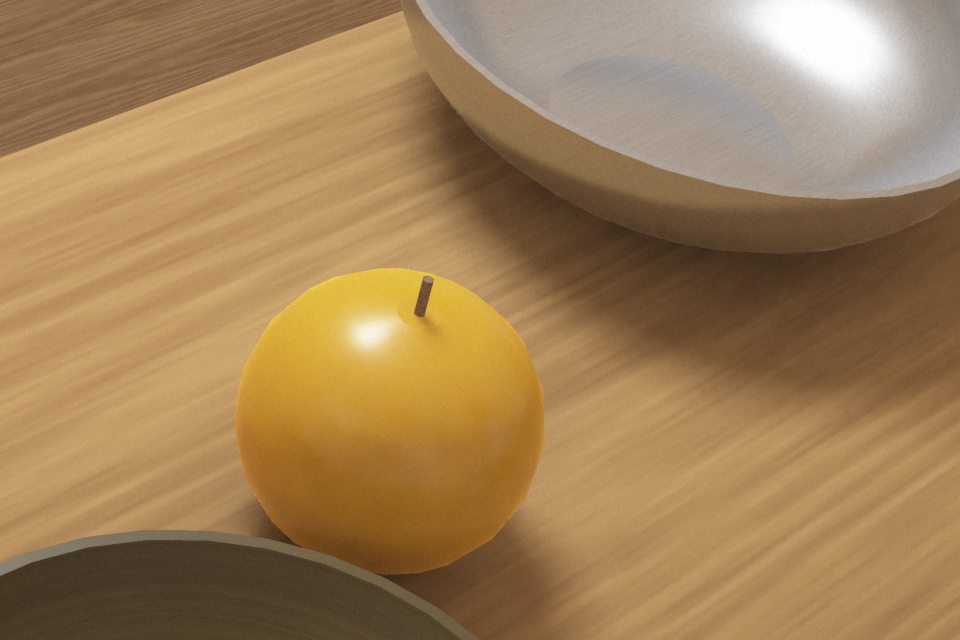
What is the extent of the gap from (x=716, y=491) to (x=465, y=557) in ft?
0.251

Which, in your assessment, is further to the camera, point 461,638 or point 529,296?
point 529,296

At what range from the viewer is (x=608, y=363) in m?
0.623

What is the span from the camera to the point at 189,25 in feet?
7.240

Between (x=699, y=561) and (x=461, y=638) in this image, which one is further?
(x=699, y=561)

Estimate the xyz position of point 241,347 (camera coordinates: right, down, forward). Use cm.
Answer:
(-6.2, 0.7, 59.5)

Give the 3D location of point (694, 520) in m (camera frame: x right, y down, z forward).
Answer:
(0.055, 0.051, 0.583)

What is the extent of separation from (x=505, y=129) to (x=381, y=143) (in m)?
0.065

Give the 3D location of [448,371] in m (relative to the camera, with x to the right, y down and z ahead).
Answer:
(-0.007, 0.011, 0.506)

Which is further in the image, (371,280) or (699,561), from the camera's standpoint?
(699,561)

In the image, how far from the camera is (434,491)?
19.87 inches

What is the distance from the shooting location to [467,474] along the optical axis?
50.7 centimetres

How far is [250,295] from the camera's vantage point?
612 mm

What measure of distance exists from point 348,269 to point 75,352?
86 millimetres

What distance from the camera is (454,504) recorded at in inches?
20.00

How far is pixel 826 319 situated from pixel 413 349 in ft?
0.629

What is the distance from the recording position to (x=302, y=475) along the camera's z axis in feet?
1.662

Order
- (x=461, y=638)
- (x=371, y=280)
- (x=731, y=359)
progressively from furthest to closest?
(x=731, y=359)
(x=371, y=280)
(x=461, y=638)

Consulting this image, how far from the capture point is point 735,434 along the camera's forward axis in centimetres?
61.2

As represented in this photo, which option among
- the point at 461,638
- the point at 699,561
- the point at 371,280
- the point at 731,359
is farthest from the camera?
the point at 731,359

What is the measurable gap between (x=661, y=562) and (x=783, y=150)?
0.192m

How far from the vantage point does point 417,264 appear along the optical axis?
638 millimetres
